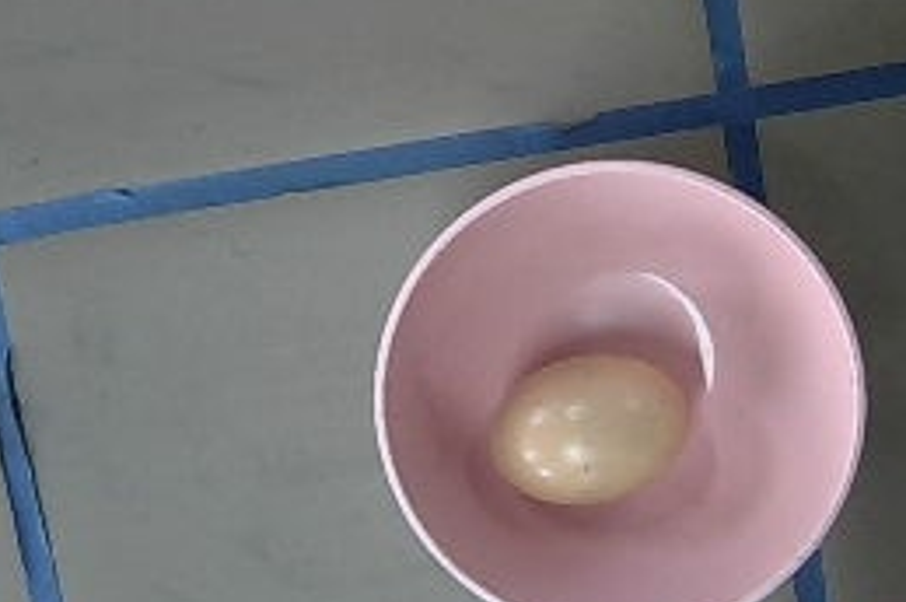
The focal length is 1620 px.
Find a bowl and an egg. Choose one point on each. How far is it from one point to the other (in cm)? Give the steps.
Bowl: at (753, 502), depth: about 47.2 cm
Egg: at (592, 428), depth: about 46.3 cm
Gap in the image plane: about 5.2 cm
Depth gap = 47.2 - 46.3 = 0.9 cm
Straight-line distance = sqrt(gap in the image plane^2 + depth gap^2) = sqrt(5.2^2 + 0.9^2) = 5.3 cm
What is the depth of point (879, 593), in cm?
50.5
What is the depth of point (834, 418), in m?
0.448
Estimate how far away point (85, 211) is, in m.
0.499
